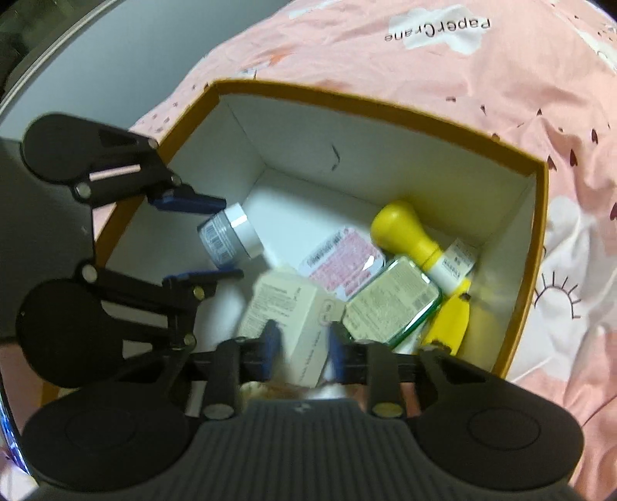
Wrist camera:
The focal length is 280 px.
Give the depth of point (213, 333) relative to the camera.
Measured from the camera, point (213, 333) is 22.4 cm away.
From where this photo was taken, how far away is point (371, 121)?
The distance between the lens and point (371, 121) is 14.1 cm.
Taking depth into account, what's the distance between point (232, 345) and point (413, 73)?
In the real scene, point (232, 345) and point (413, 73) are separated by 34.6 cm, point to point.
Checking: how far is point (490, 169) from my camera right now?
Point (490, 169) sits 12.0 cm from the camera.
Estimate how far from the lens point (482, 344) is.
Point (482, 344) appears at a camera distance of 10.7 cm.
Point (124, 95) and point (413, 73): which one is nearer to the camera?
From the camera's viewpoint, the closer of point (124, 95) and point (413, 73) is point (413, 73).
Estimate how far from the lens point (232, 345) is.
Point (232, 345) has a depth from the camera of 9.4 cm.
